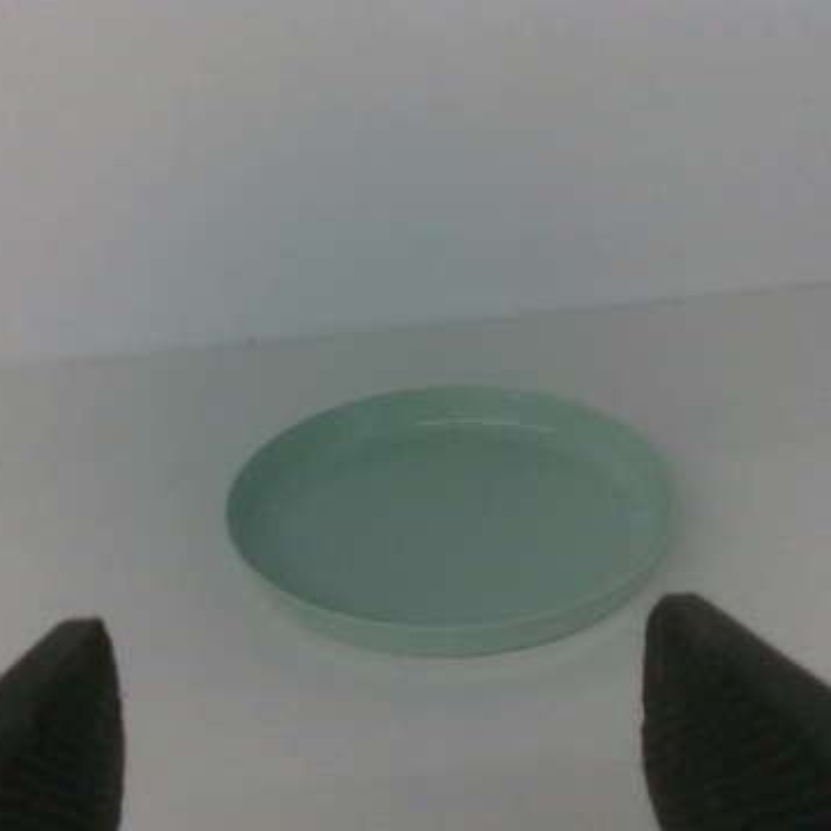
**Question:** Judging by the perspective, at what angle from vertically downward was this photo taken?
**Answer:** 64°

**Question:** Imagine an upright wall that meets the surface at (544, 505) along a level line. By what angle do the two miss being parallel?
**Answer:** 90°

